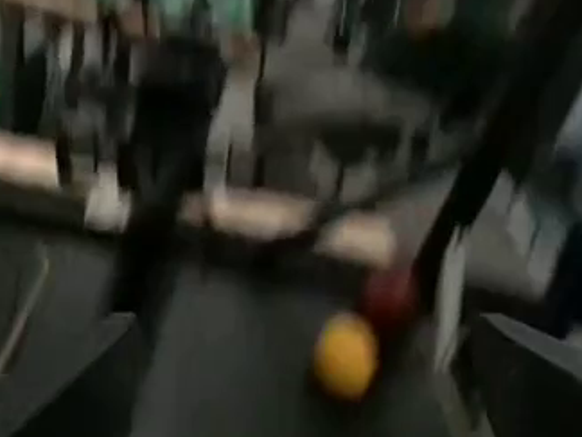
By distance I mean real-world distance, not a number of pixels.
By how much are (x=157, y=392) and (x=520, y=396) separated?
1.568 feet

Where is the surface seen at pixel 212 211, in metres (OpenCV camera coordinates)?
(-0.106, -0.009, 0.778)

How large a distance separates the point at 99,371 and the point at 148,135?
0.432m

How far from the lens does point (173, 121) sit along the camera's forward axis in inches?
20.06

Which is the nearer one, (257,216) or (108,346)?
(108,346)

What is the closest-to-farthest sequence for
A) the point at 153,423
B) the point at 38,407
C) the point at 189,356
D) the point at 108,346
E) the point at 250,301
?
the point at 38,407
the point at 108,346
the point at 153,423
the point at 189,356
the point at 250,301

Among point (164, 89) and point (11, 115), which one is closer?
point (164, 89)

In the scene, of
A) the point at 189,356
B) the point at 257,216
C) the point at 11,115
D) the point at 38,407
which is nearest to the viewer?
the point at 38,407

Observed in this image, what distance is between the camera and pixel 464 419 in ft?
2.012

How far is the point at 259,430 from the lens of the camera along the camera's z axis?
0.520 meters

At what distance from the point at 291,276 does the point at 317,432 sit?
0.237 meters

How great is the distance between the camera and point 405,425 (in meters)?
0.583

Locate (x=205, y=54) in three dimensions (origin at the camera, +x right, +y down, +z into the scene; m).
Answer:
(-0.077, -0.146, 0.525)

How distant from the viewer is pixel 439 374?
0.665 m

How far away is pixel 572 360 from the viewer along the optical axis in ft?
0.280

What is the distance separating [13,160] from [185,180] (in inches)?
14.95

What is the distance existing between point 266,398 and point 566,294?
0.534m

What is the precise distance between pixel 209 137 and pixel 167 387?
23.3 centimetres

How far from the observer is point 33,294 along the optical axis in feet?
1.886

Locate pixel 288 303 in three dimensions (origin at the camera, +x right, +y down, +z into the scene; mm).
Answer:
(-4, 101, 695)

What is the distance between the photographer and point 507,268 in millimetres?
908

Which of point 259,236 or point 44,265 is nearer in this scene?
point 44,265

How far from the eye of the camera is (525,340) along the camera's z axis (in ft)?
0.302
